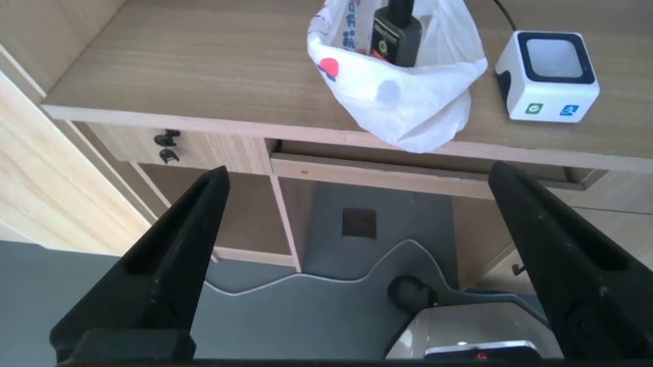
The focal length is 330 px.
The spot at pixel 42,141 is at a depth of 56.0 cm.
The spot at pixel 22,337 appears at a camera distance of 98.0 cm.
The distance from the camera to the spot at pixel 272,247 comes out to 98.0 cm.
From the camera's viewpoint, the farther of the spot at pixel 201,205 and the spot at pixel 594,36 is the spot at pixel 594,36.
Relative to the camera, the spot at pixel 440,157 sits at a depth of 53.4 cm.
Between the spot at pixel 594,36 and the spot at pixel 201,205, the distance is 73.5 cm.
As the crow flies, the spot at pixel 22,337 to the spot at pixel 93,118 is 90.3 cm.
